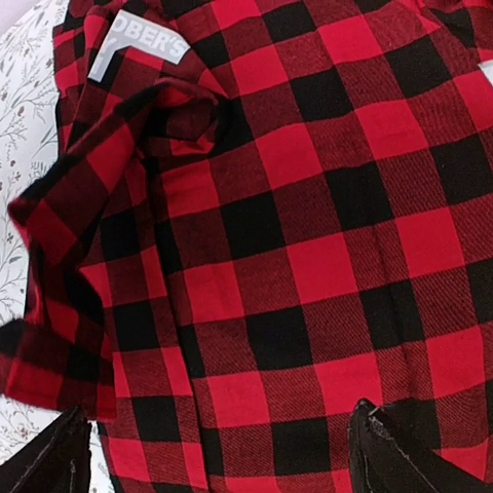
From the jaws, the shirt at x=279, y=228 is off to the right as seen in the photo.
In this picture, the tag at x=147, y=36 is positioned, with respect to the shirt at x=279, y=228, to the left.
The vertical direction in the picture that takes the tag at x=147, y=36 to the shirt at x=279, y=228 is down.
